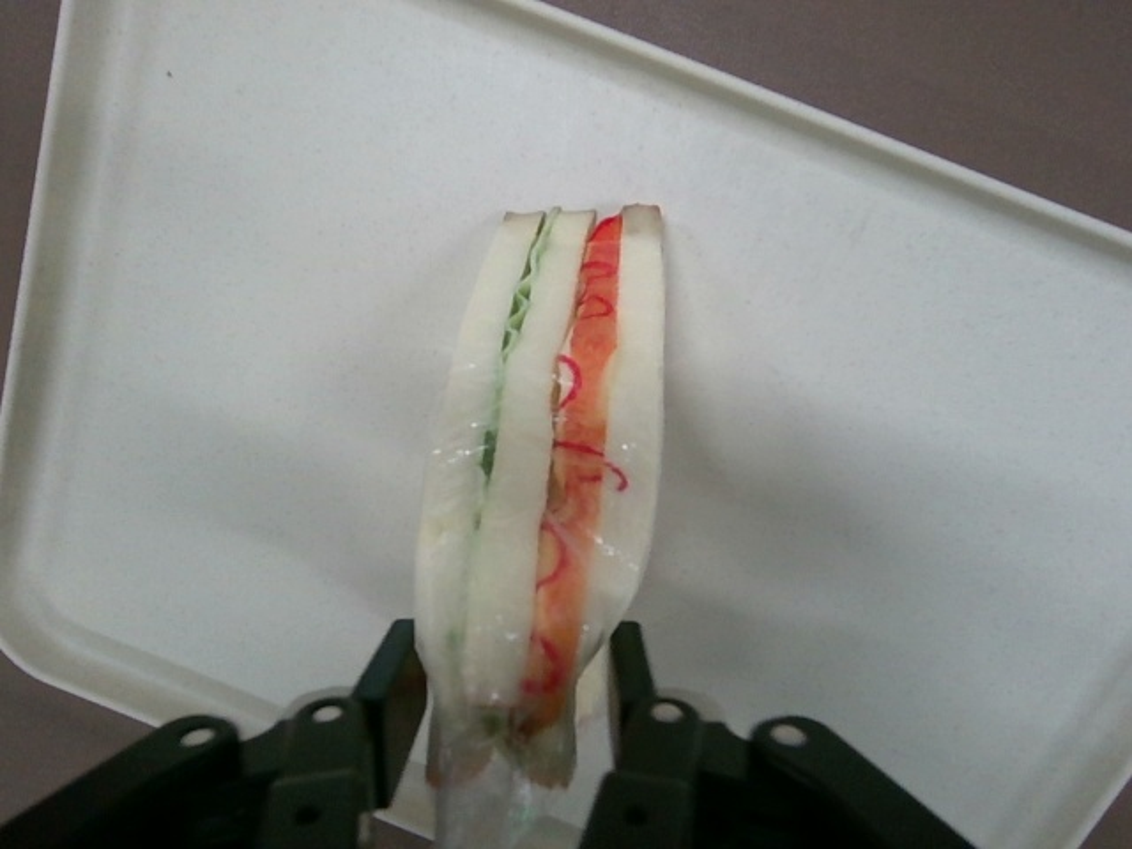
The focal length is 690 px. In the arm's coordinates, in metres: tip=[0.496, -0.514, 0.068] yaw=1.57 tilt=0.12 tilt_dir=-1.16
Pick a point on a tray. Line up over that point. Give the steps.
Tray: pixel (894, 547)
Where the gripper would land: (520, 653)
Offset right in the image ≈ 0.107 m
Offset up in the image ≈ 0.005 m
Image right, in the arm's axes = (cos(yaw), sin(yaw)) = (cos(1.57), sin(1.57)) = (0.001, 1.000)
Image up, in the arm's axes = (-sin(yaw), cos(yaw)) = (-1.000, 0.001)
Move = offset right × image right + offset up × image up = 0.107 × (0.001, 1.000) + 0.005 × (-1.000, 0.001) = (-0.005, 0.107) m
New position = tip + move = (0.496, -0.514) + (-0.005, 0.107) = (0.491, -0.407) m
Length of the move = √((-0.005)² + 0.107²) = 0.107 m
Lined up before the move (within 0.02 m)? 0.107 ≥ 0.02, so no
